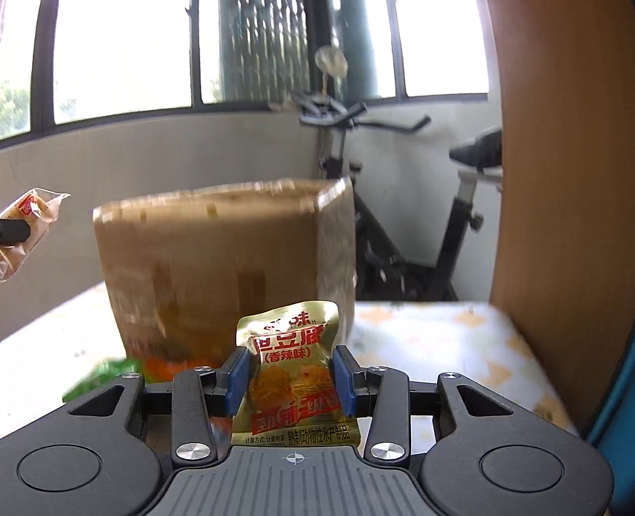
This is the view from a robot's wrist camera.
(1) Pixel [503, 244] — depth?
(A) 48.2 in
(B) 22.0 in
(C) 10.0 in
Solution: (B)
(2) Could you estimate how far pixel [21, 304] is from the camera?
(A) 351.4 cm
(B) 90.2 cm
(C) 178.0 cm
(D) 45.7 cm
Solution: (B)
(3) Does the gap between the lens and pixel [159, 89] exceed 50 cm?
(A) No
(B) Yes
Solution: (B)
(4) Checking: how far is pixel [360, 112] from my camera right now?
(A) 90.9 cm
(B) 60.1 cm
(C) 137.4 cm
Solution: (A)
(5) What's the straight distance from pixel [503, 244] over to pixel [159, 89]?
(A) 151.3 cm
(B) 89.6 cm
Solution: (A)
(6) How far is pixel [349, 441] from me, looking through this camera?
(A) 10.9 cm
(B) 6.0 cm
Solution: (A)
